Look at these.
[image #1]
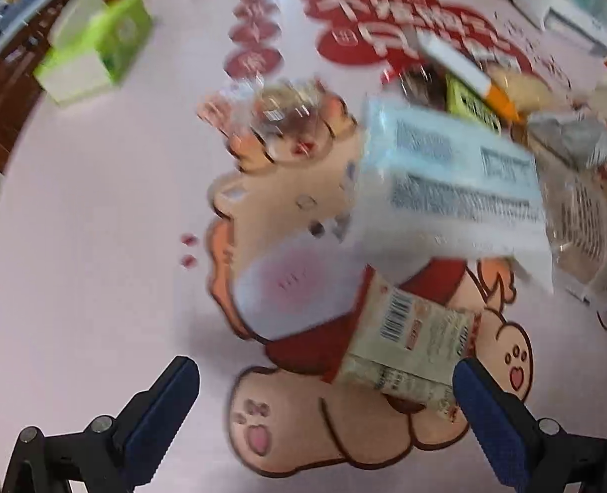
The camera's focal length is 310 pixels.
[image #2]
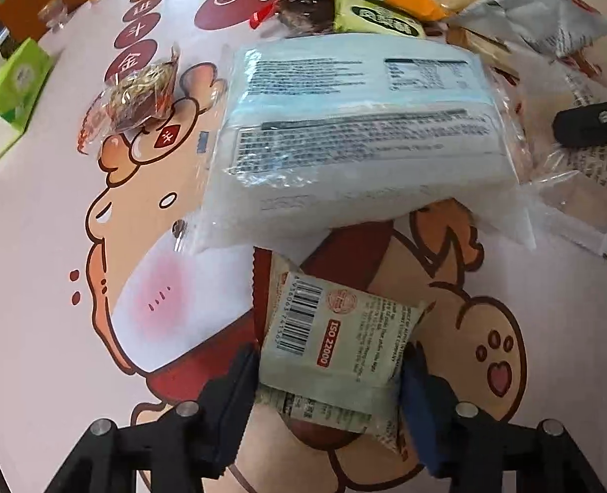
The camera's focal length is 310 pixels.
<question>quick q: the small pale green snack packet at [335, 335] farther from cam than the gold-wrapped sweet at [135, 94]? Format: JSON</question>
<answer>{"estimate": false}</answer>
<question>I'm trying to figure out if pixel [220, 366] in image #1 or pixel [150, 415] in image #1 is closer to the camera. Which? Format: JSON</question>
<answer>{"estimate": "pixel [150, 415] in image #1"}</answer>
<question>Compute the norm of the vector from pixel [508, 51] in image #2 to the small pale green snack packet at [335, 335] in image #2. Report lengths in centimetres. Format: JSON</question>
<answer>{"estimate_cm": 22}</answer>
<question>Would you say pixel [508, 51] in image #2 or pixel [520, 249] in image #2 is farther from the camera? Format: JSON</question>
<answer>{"estimate": "pixel [508, 51] in image #2"}</answer>
